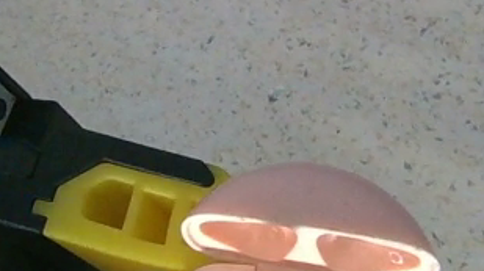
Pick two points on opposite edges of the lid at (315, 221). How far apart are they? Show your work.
Physical span ≈ 4.1 cm
Edges: (201, 202), (426, 240)
Span in pixels = √((426 - 201)² + (240 - 202)²) = 228 px
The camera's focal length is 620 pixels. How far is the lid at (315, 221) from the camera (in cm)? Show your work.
Distance = focal length · physical span / span in pixels = 620 · 4.1 / 228 = 11.1 cm
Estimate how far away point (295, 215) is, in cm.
10.9
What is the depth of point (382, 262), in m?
0.11
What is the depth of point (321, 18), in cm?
33.1
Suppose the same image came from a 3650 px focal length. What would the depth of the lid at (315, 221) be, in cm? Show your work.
Distance = focal length · physical span / span in pixels = 3650 · 4.1 / 228 = 65.6 cm
